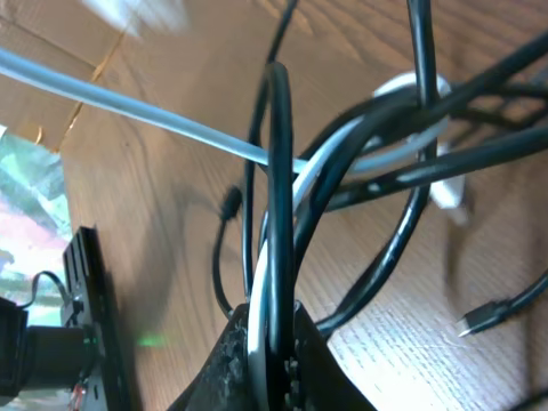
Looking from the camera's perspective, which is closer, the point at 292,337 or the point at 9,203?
the point at 292,337

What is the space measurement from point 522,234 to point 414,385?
0.10m

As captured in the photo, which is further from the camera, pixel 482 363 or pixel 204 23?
pixel 204 23

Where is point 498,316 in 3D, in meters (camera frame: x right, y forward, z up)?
(0.114, 0.191, -0.057)

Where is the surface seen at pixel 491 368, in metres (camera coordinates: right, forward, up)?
(0.108, 0.187, -0.081)

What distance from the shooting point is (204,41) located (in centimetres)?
48.6

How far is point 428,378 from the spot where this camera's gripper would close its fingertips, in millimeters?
153

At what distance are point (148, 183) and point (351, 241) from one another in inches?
12.29

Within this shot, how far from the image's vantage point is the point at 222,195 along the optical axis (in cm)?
36.9

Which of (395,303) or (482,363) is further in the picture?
(395,303)

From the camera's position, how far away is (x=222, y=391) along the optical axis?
61mm

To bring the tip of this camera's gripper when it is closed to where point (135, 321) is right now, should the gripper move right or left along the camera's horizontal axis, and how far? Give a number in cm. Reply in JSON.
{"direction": "left", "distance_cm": 15.2}

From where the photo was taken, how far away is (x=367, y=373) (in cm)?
22.7

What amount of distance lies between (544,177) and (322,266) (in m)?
0.14

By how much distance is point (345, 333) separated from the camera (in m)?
0.24

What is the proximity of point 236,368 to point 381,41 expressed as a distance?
28.9 cm

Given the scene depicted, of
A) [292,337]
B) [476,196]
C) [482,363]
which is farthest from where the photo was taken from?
[476,196]

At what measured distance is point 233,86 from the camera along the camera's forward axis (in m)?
0.41

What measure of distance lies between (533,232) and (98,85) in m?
0.78

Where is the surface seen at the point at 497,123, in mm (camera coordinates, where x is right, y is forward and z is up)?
(130, 219, 48)

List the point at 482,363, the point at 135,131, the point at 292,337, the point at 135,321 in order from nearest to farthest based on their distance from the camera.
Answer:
the point at 292,337 < the point at 482,363 < the point at 135,321 < the point at 135,131

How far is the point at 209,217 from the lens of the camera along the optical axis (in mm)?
374

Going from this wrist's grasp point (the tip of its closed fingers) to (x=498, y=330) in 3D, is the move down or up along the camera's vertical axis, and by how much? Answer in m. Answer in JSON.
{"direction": "down", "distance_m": 0.029}

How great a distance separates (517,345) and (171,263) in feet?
1.02

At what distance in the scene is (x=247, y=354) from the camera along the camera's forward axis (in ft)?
0.24

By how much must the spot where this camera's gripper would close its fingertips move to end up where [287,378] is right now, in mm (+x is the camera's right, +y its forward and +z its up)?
(6, -30, 4)

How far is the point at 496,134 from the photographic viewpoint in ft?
0.71
